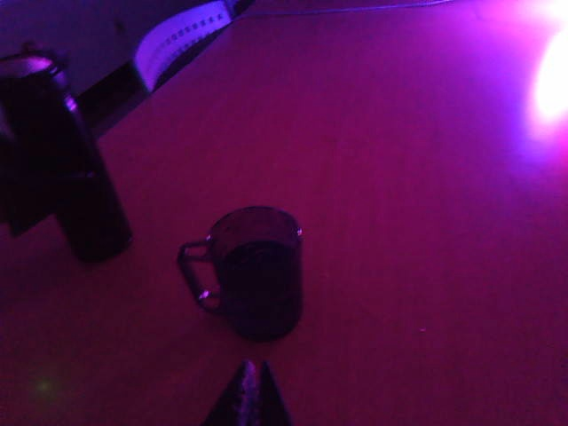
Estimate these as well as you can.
Point (x=90, y=409) and point (x=442, y=78): distance (cm)?
77.2 cm
Depth estimate for point (x=442, y=78), please. (Unit: cm)
78.7 cm
Point (x=107, y=45) or point (x=90, y=409), farther from camera?
point (x=107, y=45)
Please tell me the depth of point (x=406, y=167) as seen from the camera. (Unit: cm)
56.6 cm
